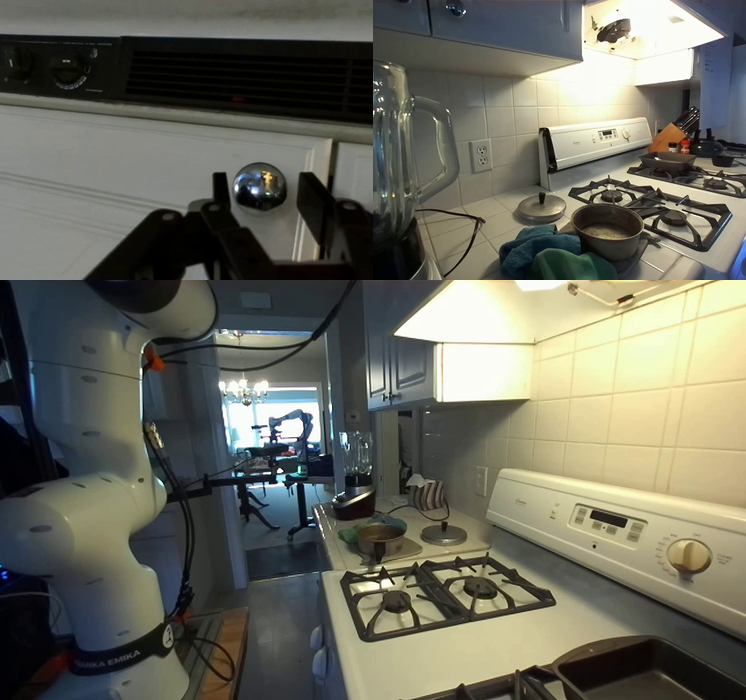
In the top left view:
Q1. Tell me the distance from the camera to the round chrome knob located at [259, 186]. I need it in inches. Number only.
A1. 7.1

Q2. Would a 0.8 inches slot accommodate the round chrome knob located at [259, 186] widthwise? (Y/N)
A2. N

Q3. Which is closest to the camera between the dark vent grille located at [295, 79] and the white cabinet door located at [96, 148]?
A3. dark vent grille

